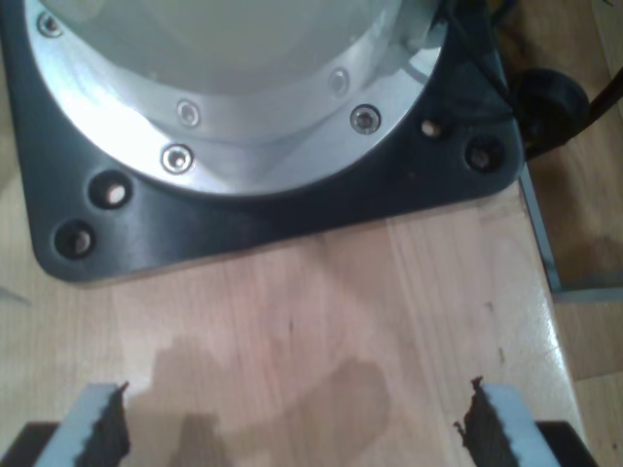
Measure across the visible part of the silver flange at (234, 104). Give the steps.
Real size: about 9.9 cm
Edge pixels: (51, 93), (405, 115)
Apparent size = sqrt((405 - 51)^2 + (115 - 93)^2) = 355 px
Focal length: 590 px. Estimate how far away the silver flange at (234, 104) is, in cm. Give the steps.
Distance = focal length * real size / apparent size = 590 * 9.9 / 355 = 16.5 cm
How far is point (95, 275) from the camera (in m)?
0.171
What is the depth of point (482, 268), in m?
0.177
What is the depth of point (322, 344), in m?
0.174
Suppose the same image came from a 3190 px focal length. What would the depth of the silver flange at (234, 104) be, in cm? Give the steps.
Distance = focal length * real size / apparent size = 3190 * 9.9 / 355 = 89.0 cm
